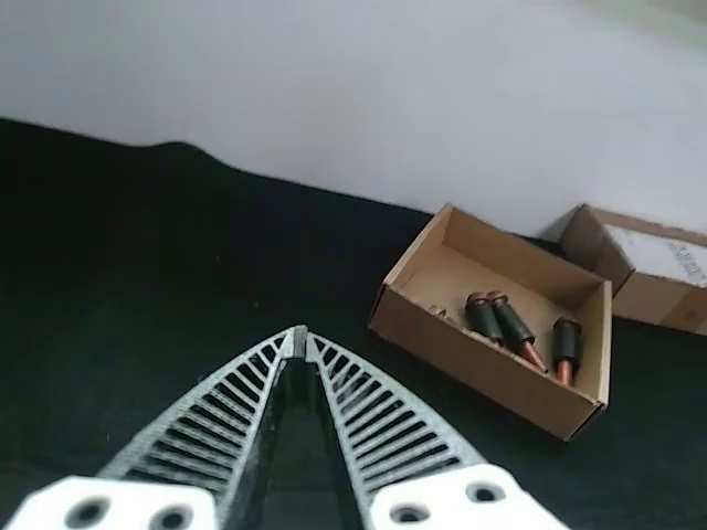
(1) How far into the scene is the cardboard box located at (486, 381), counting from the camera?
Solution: 33.6 cm
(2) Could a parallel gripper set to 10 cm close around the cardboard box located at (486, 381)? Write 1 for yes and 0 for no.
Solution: 0
